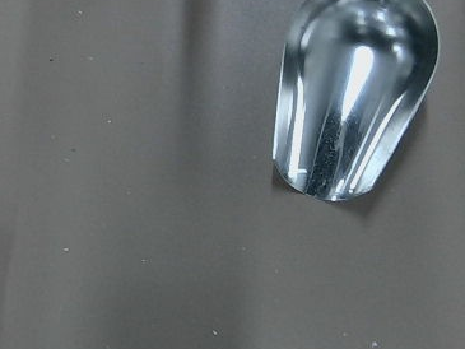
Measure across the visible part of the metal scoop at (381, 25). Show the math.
Physical size ~ 9.0 cm
Opposite edges: (306, 0), (439, 44)
Size in the image = sqrt((439 - 306)**2 + (44 - 0)**2) = 140 px
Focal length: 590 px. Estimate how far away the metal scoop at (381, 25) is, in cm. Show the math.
Depth = focal length * physical size / size in the image = 590 * 9.0 / 140 = 37.9 cm
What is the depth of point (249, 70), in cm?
43.0
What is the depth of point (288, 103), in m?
0.394
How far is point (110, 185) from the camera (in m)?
0.422
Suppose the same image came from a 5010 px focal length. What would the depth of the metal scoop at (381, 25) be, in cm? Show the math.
Depth = focal length * physical size / size in the image = 5010 * 9.0 / 140 = 322.1 cm
